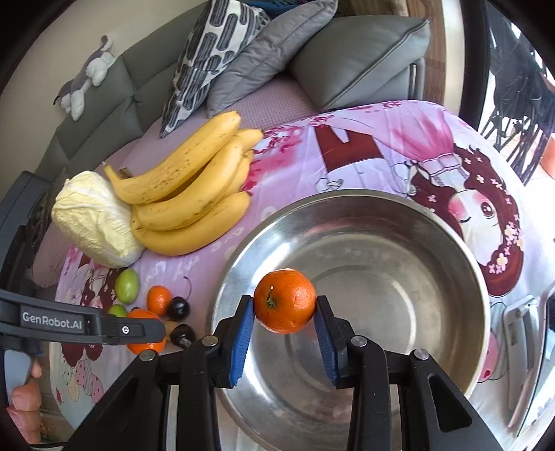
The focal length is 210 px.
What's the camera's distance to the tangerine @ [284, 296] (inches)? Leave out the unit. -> 4.2
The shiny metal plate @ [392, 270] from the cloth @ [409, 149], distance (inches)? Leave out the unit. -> 6.7
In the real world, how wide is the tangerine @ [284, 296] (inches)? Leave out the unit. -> 1.4
